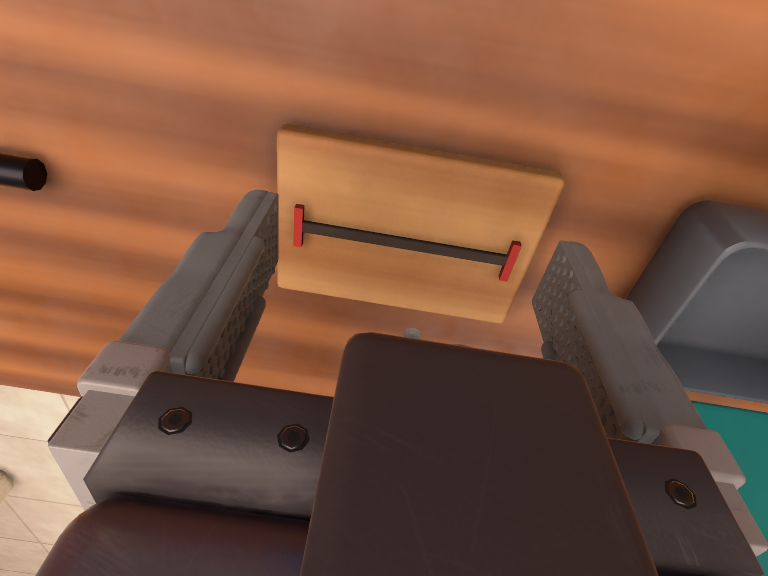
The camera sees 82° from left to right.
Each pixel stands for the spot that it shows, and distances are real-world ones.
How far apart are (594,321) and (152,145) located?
207 mm

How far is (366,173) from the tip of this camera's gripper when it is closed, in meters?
0.061

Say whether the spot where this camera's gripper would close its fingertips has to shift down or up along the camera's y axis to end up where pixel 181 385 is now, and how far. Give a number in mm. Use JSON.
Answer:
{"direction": "down", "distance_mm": 29}

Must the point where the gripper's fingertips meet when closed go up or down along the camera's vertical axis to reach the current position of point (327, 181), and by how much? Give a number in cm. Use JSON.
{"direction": "up", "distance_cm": 3.6}

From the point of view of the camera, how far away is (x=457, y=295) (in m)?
0.241

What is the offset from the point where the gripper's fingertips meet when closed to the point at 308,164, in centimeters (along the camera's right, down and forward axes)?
(-4.4, -4.2, 4.3)

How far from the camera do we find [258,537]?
0.182 feet

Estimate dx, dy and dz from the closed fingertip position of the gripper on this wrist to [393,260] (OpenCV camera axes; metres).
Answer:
(-0.005, -0.001, 0.072)

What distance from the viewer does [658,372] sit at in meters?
0.105

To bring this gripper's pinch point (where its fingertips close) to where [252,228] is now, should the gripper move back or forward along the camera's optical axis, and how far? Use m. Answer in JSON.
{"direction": "back", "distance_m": 0.029}

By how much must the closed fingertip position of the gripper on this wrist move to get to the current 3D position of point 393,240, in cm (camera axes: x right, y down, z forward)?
(-0.6, -1.0, 6.1)

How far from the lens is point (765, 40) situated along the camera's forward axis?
0.550 ft

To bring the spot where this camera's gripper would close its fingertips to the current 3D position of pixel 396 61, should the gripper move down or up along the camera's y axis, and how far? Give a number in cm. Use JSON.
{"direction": "up", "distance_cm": 7.9}

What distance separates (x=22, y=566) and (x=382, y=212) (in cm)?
401.3

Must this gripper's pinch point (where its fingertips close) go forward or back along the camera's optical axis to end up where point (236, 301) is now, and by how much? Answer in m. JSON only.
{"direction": "back", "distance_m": 0.049}

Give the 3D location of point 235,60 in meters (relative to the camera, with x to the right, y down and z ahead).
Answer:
(-0.062, -0.095, 0.186)

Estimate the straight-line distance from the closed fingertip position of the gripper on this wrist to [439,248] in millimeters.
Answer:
64

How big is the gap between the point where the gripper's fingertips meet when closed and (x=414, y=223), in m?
0.060

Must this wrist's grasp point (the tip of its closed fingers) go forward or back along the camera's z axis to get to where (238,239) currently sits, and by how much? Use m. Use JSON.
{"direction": "back", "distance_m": 0.035}

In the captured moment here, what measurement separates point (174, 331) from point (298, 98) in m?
0.137
